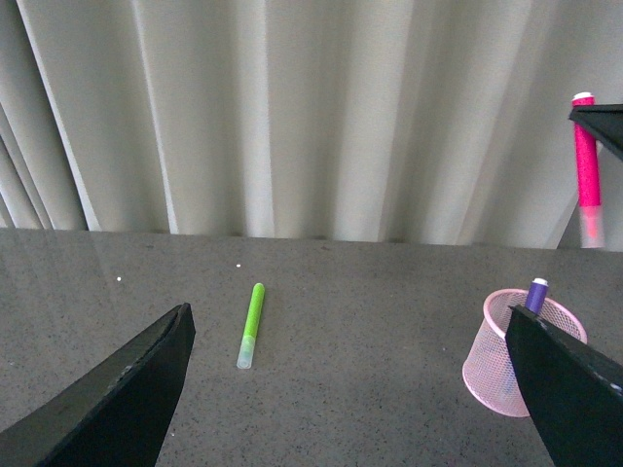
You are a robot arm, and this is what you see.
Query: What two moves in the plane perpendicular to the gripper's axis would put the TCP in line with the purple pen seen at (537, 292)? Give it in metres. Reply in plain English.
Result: It's 0.218 metres right and 0.170 metres down.
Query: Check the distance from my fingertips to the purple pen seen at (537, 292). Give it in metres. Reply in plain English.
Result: Approximately 0.359 metres.
